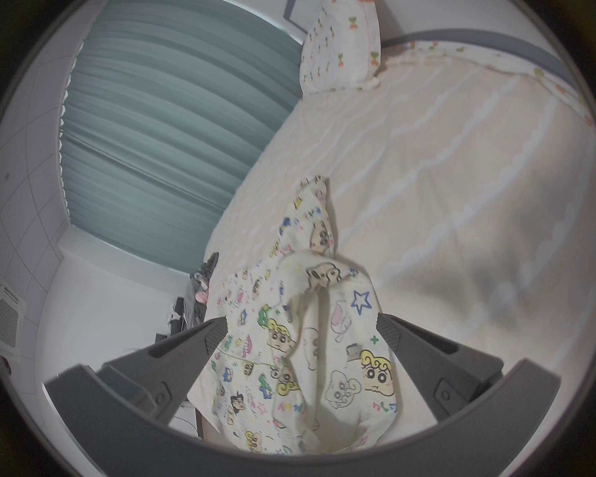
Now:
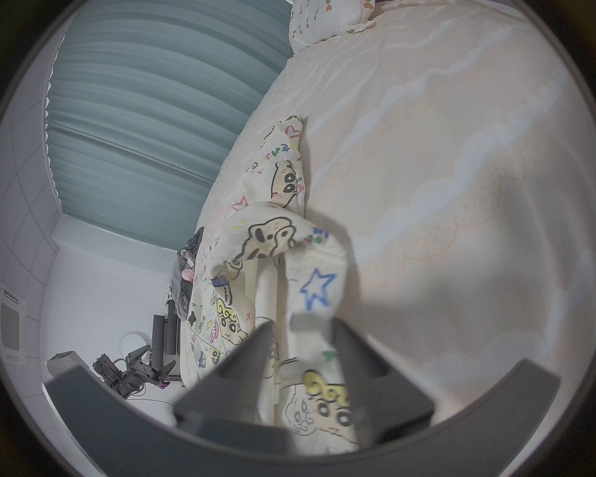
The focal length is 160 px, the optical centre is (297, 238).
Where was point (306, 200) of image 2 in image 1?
[335, 249]
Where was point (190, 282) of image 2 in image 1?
[203, 304]
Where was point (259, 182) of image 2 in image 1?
[301, 235]
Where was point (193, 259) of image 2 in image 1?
[206, 282]
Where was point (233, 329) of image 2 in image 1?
[283, 340]
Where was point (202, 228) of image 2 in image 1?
[217, 254]
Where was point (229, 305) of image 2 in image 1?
[283, 322]
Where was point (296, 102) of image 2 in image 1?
[315, 158]
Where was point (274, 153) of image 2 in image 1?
[310, 213]
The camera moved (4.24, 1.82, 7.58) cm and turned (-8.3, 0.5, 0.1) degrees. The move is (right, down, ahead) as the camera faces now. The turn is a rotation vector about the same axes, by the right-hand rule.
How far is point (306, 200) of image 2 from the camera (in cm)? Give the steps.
Match in image 1: (335, 249)
Lens distortion: small
With the camera's turn undone = (335, 249) rotated by (8.3, -0.5, -0.1) degrees = (334, 226)
Parallax in x = 334 - 306 = 28 px
Pixels from centre = 334 - 297 = 37 px
Depth = (focal length * move right - pixels from centre * move ahead) / parallax = (160 * 4.24 - 37 * 7.58) / 28 = (678.4 - 280.46) / 28 = 397.94 / 28 = 14.2 cm
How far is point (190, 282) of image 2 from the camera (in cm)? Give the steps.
Match in image 1: (203, 304)
Lens distortion: too large to triangulate
Estimated depth: about 71.3 cm
